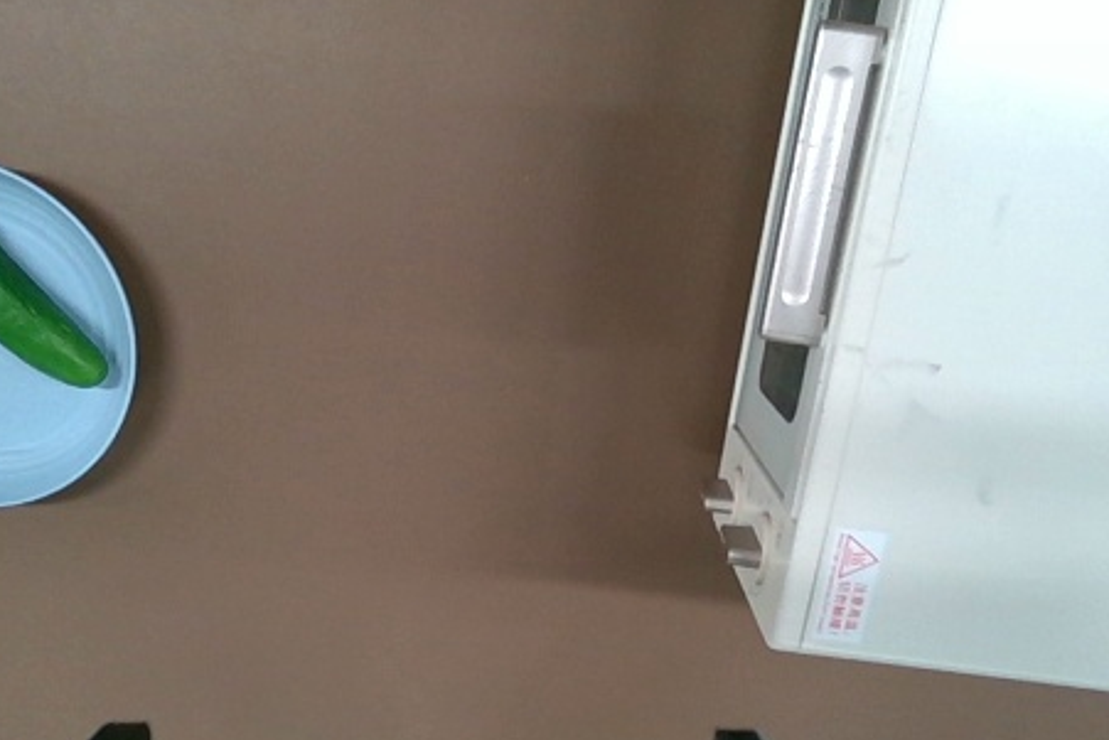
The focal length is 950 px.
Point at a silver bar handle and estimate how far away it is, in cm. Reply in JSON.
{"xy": [847, 57], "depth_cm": 38.4}
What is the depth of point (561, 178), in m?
0.58
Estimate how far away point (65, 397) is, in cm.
62.3
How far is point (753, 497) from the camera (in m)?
0.50
